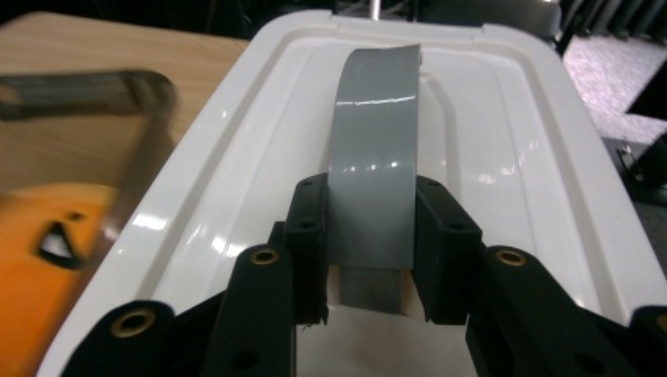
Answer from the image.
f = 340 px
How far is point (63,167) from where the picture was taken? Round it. Estimated at 13 inches.
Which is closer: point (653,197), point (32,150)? That's point (32,150).
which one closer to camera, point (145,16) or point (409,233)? Point (409,233) is in front.
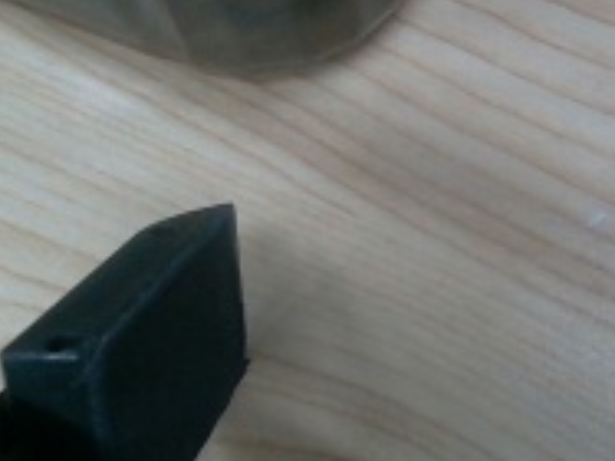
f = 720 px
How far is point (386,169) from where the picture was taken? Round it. Estimated at 5 inches.
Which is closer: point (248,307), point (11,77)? That's point (248,307).
